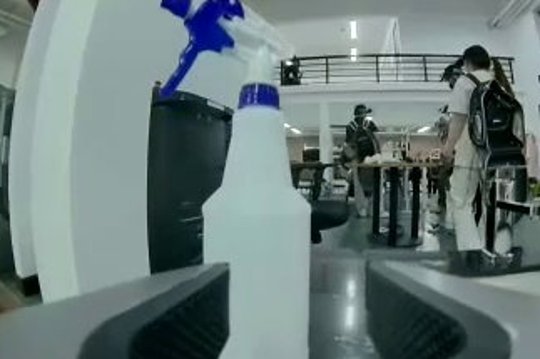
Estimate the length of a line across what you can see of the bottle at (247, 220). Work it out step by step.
Physical size ≈ 6.8 cm
Opposite edges: (204, 220), (308, 220)
Size in pixels = 308 - 204 = 104 px
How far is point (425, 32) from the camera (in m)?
6.12
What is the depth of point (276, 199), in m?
0.15
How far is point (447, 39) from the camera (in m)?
5.96
